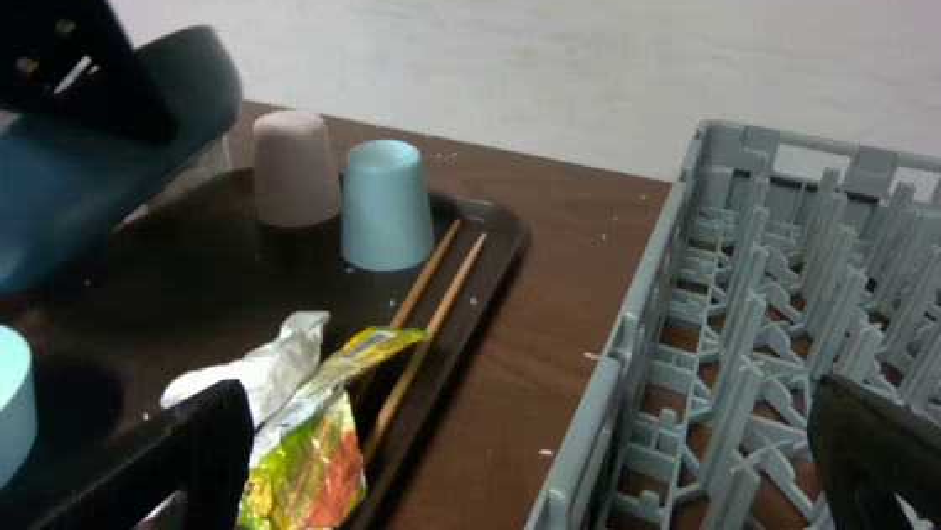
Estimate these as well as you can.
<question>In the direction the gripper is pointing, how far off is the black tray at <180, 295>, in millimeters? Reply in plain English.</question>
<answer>In the gripper's forward direction, the gap from the tips to the black tray at <180, 295> measures 251 mm.</answer>
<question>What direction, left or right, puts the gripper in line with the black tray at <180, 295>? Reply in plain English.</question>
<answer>With respect to the fingers, the black tray at <180, 295> is located on the left.</answer>
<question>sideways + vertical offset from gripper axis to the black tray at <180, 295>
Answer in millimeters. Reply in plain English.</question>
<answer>Aligning the claw with the black tray at <180, 295> in the gripper's frame takes 248 mm to the left and 131 mm down.</answer>
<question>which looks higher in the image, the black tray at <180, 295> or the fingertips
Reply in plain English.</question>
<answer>The black tray at <180, 295> is higher in the image.</answer>
